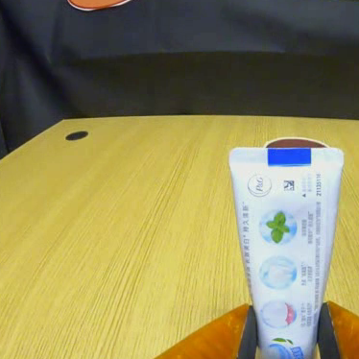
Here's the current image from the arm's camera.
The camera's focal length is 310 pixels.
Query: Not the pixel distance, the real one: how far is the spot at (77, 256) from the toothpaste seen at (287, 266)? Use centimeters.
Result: 27.2 cm
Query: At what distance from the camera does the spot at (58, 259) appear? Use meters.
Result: 0.315 m
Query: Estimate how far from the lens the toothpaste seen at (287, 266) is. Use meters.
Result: 0.102 m
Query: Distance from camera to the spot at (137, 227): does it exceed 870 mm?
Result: Nope
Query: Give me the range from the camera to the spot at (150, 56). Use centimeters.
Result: 66.5 cm
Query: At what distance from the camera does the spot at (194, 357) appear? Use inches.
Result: 3.8 in
